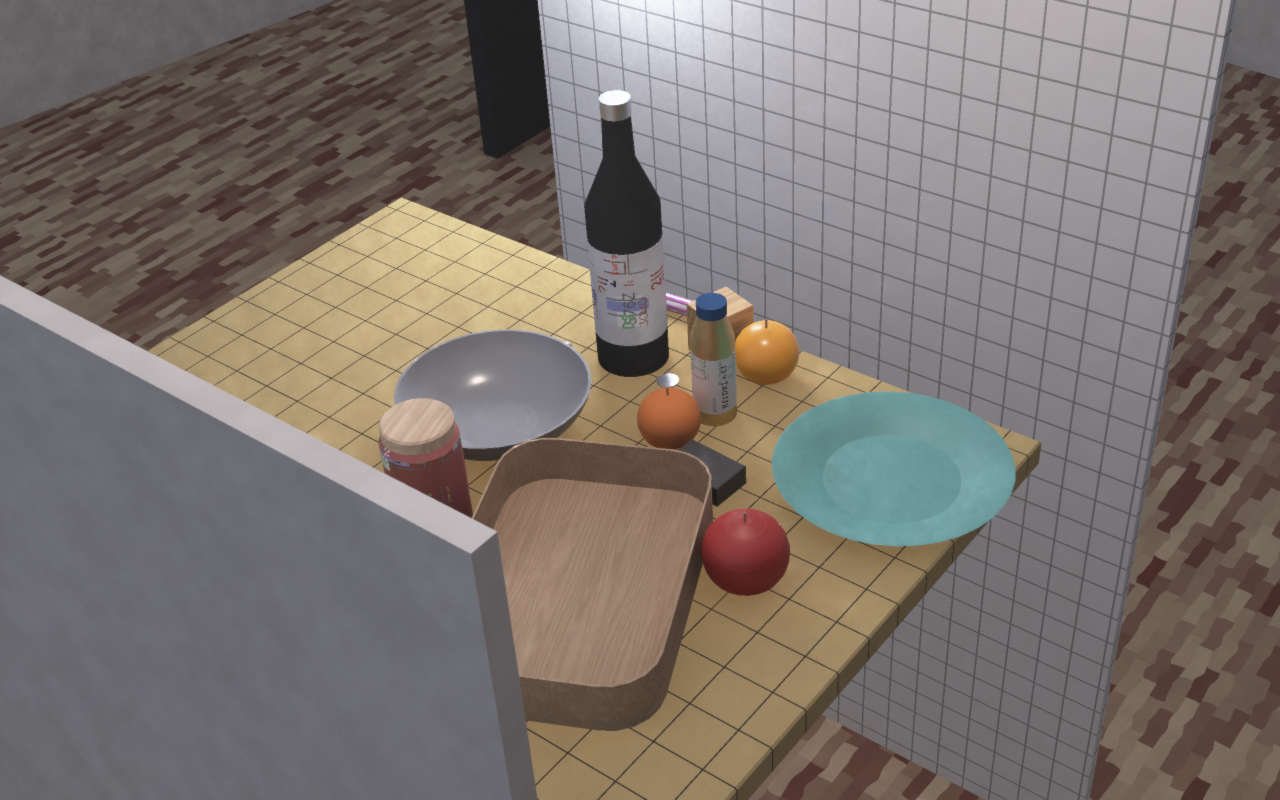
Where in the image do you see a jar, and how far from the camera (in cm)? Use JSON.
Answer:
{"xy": [426, 451], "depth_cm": 135.9}

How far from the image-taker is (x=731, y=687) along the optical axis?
4.186 feet

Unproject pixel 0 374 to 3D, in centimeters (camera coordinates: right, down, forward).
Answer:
(-43.7, -1.7, 106.2)

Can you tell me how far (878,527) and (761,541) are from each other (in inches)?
5.67

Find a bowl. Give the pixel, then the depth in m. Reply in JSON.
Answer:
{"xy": [501, 387], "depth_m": 1.611}

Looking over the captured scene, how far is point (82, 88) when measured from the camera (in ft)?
14.536

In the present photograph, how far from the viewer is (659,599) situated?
1.357 metres

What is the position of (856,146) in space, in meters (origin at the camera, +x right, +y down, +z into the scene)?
(0.256, -0.300, 1.841)

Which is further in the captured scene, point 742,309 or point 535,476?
point 742,309

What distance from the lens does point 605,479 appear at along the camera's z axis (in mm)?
1482

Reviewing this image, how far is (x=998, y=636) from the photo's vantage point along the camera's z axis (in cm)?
212.5

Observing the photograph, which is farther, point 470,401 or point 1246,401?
point 1246,401

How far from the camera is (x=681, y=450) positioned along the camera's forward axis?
1.487 m

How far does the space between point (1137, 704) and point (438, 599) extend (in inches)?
74.42

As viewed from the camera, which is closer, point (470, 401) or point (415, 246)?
point (470, 401)

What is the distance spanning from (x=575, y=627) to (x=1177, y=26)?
2.707ft

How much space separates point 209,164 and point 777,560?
10.200ft

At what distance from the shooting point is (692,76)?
1.947 meters

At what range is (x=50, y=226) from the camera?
3.859 m
